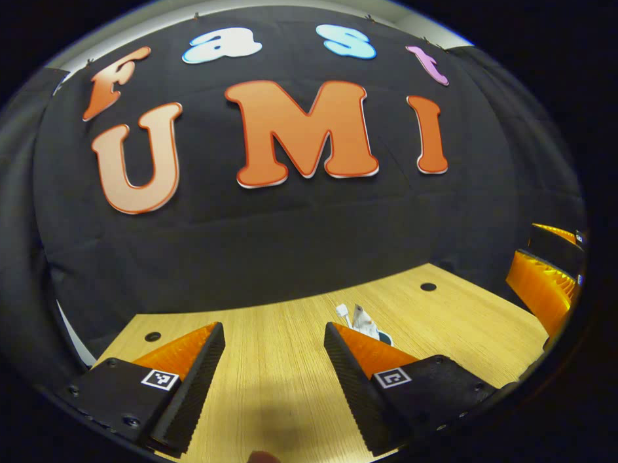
Input: Where along the depth axis is the surface at 413,339, counting from the camera? Give it in cm.
Output: Estimated at 40.9 cm.
Input: Where along the depth axis is the surface at 428,336, counting from the camera? Give it in cm.
Output: Estimated at 40.1 cm.
Input: Where along the depth axis is the surface at 253,237, counting from the camera? Give it in cm.
Output: Estimated at 47.7 cm.
Input: Where along the depth axis is the surface at 210,87, counting from the camera? Give it in cm.
Output: Estimated at 33.3 cm.
Input: Where along the depth axis is the surface at 365,133, counting from the camera? Give it in cm.
Output: Estimated at 47.2 cm.
Input: Where along the depth axis is the surface at 287,384, counting from the camera? Give it in cm.
Output: Estimated at 32.2 cm.
